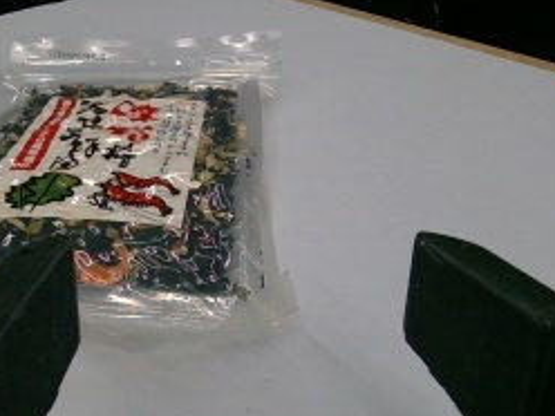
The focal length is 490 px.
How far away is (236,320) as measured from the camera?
0.189m

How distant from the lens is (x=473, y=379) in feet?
0.280

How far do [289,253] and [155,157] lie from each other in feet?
0.280

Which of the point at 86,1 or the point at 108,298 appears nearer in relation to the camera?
the point at 108,298

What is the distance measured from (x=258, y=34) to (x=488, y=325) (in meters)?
0.371

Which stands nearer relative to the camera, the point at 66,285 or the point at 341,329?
the point at 66,285

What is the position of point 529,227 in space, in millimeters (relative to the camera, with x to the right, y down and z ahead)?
(119, 10, 253)

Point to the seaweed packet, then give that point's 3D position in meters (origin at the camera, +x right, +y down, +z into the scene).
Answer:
[97, 197], at (-0.083, -0.005, 0.216)

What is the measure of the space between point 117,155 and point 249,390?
0.458 feet

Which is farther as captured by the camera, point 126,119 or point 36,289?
point 126,119

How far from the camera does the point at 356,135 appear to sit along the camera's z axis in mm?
313

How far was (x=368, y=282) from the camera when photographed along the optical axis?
21.3cm

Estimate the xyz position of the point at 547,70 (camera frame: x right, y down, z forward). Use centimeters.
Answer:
(21.1, -10.9, 42.7)

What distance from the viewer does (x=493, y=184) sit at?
280mm

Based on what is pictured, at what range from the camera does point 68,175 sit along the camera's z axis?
227 mm

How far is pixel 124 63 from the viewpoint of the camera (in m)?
0.365

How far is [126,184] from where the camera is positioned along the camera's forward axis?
22.6 cm

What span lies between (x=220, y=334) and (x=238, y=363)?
1.4 centimetres
